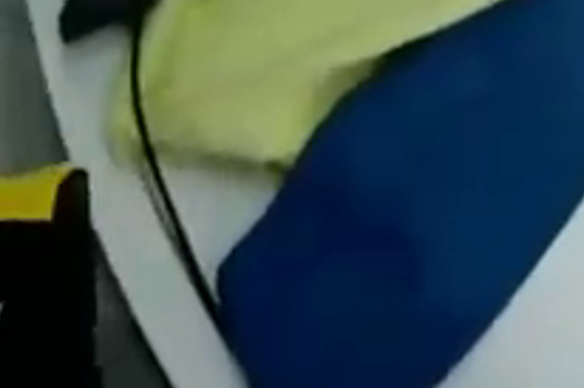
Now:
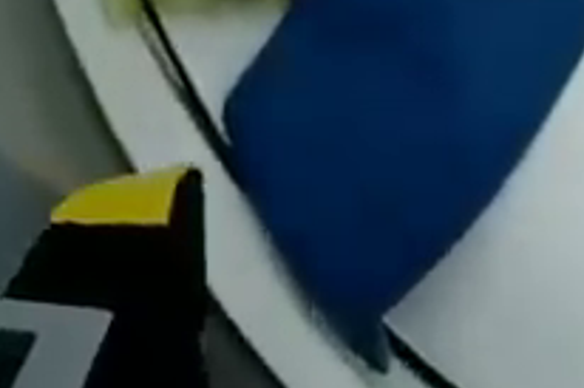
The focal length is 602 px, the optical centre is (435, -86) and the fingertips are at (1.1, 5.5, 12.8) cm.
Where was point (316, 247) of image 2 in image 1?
out of view
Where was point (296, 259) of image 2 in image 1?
out of view
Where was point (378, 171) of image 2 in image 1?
[350, 352]
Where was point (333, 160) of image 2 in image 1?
[312, 338]
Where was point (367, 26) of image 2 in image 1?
[352, 222]
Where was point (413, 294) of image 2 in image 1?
out of view
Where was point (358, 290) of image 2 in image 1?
out of view
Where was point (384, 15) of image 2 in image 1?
[368, 212]
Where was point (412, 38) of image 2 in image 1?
[392, 235]
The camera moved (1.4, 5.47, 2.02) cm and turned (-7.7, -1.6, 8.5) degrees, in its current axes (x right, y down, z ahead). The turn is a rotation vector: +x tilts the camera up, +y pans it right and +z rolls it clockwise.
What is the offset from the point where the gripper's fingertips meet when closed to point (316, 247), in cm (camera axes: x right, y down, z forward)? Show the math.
In image 1: out of view, so can't triangulate
Estimated depth ~ 14.6 cm
Right of the camera ~ -3.3 cm
Down from the camera ~ 9.3 cm
From the fingertips = (right, down, depth) - fingertips = (-3.3, 9.3, 14.6) - (1.1, 5.5, 12.8) = (-4.4, 3.8, 1.8) cm
Is that point where the fingertips would close? no
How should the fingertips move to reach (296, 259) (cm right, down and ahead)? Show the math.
In image 1: out of view, so can't triangulate
Estimated depth ~ 14.6 cm
Right of the camera ~ -3.9 cm
Down from the camera ~ 9.7 cm
From the fingertips = (right, down, depth) - fingertips = (-3.9, 9.7, 14.6) - (1.1, 5.5, 12.8) = (-5.0, 4.2, 1.8) cm
Is that point where the fingertips would close? no
